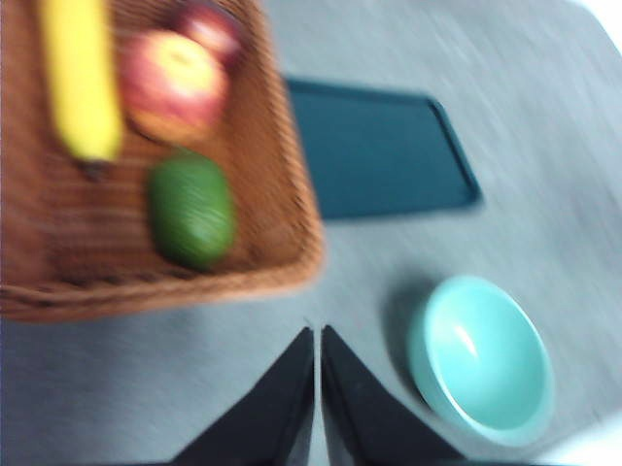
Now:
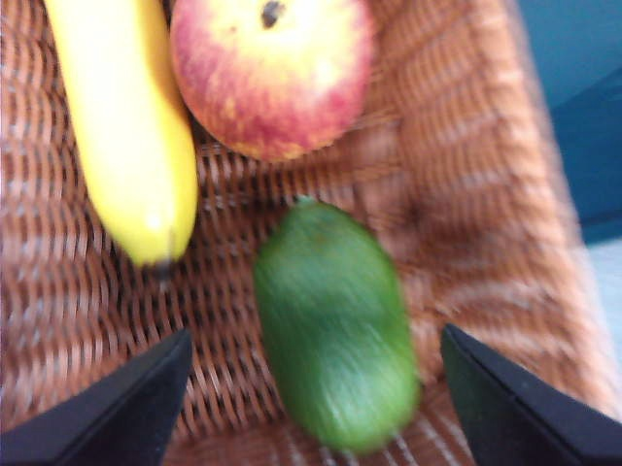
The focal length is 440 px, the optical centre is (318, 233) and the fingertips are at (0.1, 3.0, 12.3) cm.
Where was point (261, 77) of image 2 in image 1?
[176, 83]
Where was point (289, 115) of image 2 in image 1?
[185, 103]
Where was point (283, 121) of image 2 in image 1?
[182, 106]
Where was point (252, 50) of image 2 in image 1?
[173, 71]
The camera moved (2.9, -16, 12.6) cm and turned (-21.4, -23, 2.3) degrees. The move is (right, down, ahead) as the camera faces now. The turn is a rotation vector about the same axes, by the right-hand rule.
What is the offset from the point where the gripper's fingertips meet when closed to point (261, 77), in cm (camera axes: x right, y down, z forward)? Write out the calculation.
In image 1: (176, 83)
Lens distortion: small
Without the rotation = (176, 83) rotated by (21.4, 23, -2.3) degrees = (338, -121)
Shift in y = -121 - 77 = -198 px
Pixels from centre = -121 - 233 = -354 px
Depth = (focal length * move down - pixels from centre * move ahead) / shift = (440 * (-16) - (-354) * 12.6) / (-198) = (-7040 - (-4460.4)) / (-198) = -2579.6 / (-198) = 13.0 cm
Right of the camera = (x - centre x) * depth / focal length = (261 - 318) * 13.0 / 440 = -1.7 cm
Down from the camera = (y - centre y) * depth / focal length = (77 - 233) * 13.0 / 440 = -4.6 cm
From the fingertips = (right, down, depth) - fingertips = (-1.7, -4.6, 13.0) - (0.1, 3.0, 12.3) = (-1.8, -7.6, 0.7) cm
Between the fingers? no
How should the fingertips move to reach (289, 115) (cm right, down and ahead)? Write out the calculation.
In image 1: (185, 103)
Lens distortion: small
Without the rotation = (185, 103) rotated by (21.4, 23, -2.3) degrees = (350, -96)
Shift in y = -96 - 115 = -211 px
Pixels from centre = -96 - 233 = -329 px
Depth = (focal length * move down - pixels from centre * move ahead) / shift = (440 * (-16) - (-329) * 12.6) / (-211) = (-7040 - (-4145.4)) / (-211) = -2894.6 / (-211) = 13.7 cm
Right of the camera = (x - centre x) * depth / focal length = (289 - 318) * 13.7 / 440 = -0.9 cm
Down from the camera = (y - centre y) * depth / focal length = (115 - 233) * 13.7 / 440 = -3.7 cm
From the fingertips = (right, down, depth) - fingertips = (-0.9, -3.7, 13.7) - (0.1, 3.0, 12.3) = (-1.0, -6.7, 1.4) cm
Between the fingers? no
